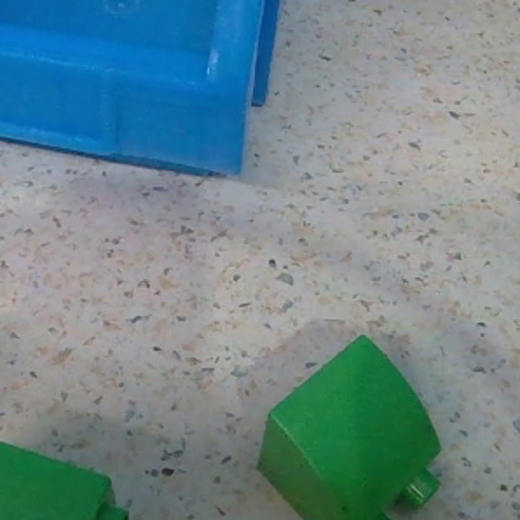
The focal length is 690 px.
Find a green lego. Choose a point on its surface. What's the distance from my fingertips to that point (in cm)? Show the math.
Where the fingertips would meet: pixel (204, 457), depth ≈ 9.3 cm
Green lego: pixel (349, 442), depth ≈ 14.7 cm
Forward = object depth - fingertip depth = 14.7 - 9.3 = 5.4 cm
Right of the fingertips ≈ 3.2 cm
Down from the fingertips ≈ 1.7 cm
Distance = √(forward² + right² + down²) = √(5.4² + 3.2² + 1.7²) = 6.5 cm
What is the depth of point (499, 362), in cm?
19.2
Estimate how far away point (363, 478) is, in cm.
14.5
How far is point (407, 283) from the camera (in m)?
0.210
